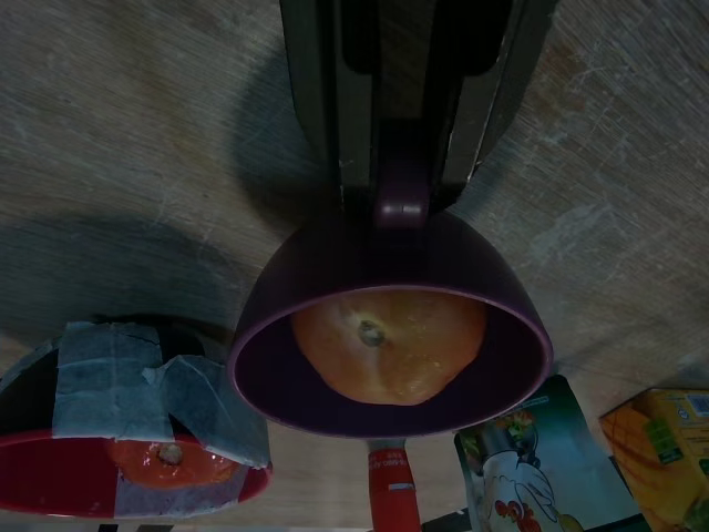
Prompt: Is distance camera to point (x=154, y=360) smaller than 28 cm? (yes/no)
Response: yes

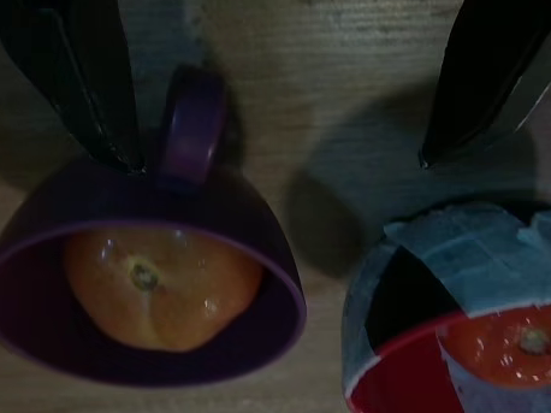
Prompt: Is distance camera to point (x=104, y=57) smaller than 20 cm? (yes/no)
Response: yes

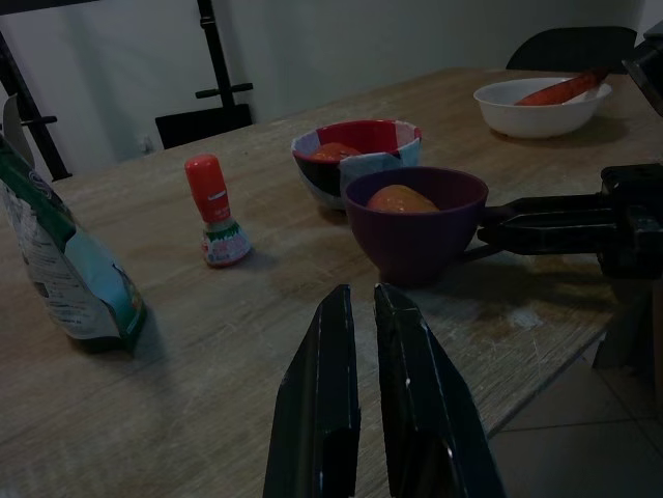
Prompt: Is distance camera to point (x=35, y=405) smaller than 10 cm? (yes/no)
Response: no

